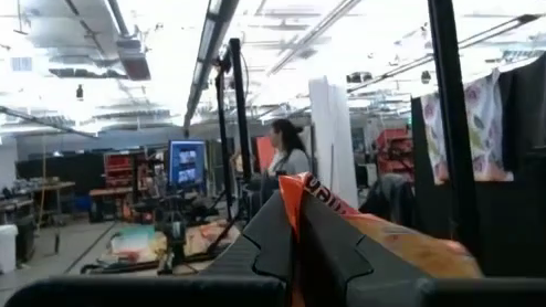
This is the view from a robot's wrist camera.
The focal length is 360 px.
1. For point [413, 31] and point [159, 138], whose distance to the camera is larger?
point [159, 138]
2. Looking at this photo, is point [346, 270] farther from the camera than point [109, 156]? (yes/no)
No.
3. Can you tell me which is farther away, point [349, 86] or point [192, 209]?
point [349, 86]
